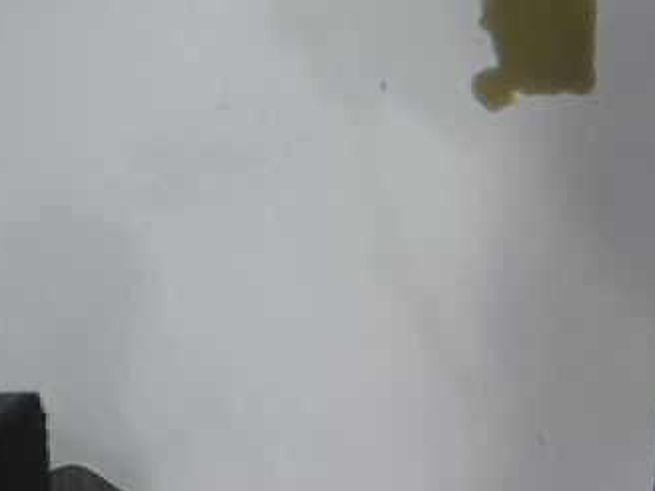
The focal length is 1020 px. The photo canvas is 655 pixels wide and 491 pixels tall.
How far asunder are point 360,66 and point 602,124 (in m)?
0.104

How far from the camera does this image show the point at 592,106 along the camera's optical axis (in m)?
0.334

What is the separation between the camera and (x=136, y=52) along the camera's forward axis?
1.569 feet

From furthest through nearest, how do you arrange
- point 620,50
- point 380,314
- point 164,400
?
point 164,400 → point 380,314 → point 620,50

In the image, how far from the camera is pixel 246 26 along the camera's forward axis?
0.432m

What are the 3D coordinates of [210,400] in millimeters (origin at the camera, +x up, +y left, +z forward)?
(-70, 53, 467)

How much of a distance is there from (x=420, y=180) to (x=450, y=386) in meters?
0.077

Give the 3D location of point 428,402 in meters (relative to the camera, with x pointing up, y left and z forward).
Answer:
(-0.059, -0.038, 0.390)

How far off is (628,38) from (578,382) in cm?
11.6

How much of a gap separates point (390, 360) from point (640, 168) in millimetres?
126

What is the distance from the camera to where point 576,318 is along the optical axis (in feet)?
1.140

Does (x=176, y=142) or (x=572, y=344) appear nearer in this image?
(x=572, y=344)

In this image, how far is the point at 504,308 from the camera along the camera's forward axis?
0.365 metres

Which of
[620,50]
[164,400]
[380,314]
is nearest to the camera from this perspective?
[620,50]

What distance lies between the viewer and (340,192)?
0.408m

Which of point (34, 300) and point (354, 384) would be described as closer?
point (354, 384)

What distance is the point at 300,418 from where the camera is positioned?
433 millimetres

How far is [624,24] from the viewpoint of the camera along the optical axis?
322 mm

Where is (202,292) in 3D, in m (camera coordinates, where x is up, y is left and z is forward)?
(-0.021, 0.056, 0.464)

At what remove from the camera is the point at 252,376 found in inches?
17.65

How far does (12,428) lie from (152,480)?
40.3cm

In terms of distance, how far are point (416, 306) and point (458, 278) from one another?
0.022 meters

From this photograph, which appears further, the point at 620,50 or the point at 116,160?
the point at 116,160
